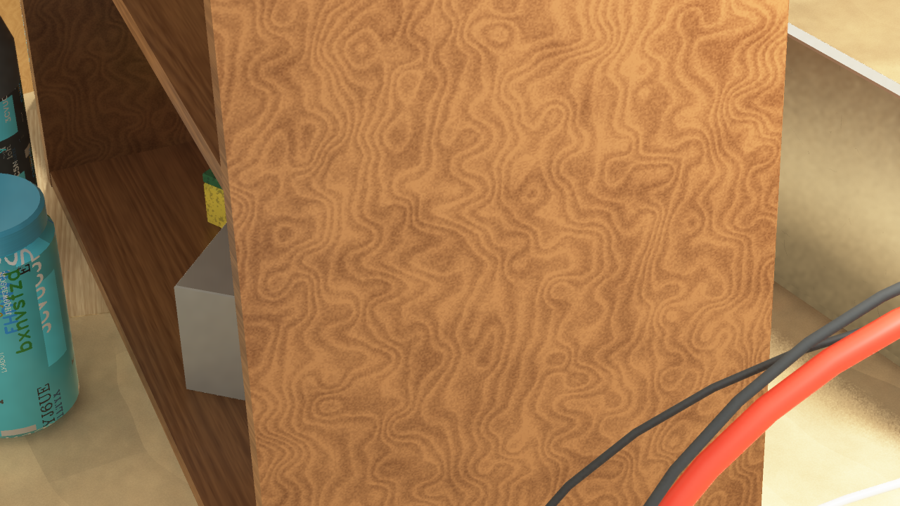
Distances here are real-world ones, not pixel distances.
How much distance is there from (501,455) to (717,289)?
12.2cm

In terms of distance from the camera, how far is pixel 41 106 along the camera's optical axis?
1.367 m

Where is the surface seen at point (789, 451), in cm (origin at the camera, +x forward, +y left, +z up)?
(115.4, -17.6, -10.3)

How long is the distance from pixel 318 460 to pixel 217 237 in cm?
26.6

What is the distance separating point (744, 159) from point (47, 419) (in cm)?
42.6

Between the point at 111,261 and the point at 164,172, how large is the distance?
0.101 metres

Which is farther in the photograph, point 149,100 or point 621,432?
point 149,100

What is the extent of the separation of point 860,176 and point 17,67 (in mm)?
479

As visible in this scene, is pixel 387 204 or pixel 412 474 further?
pixel 412 474

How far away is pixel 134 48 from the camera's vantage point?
1.370m

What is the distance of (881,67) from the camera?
58.81 inches

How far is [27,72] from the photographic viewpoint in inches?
95.92

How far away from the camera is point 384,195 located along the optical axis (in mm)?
902

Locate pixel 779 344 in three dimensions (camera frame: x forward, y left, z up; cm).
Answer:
(123.3, -18.2, -5.1)

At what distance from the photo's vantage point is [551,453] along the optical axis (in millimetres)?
1007

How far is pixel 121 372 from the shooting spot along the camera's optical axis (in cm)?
123.2

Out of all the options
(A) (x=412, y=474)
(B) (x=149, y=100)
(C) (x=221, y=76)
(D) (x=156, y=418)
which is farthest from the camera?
(B) (x=149, y=100)

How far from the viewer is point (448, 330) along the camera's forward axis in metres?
0.949

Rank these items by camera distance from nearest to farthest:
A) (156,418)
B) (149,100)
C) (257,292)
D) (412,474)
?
1. (257,292)
2. (412,474)
3. (156,418)
4. (149,100)

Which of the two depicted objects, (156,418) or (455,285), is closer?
(455,285)

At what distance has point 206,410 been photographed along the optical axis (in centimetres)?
118.1

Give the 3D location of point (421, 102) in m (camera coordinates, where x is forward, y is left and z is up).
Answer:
(0.885, 0.011, 0.060)
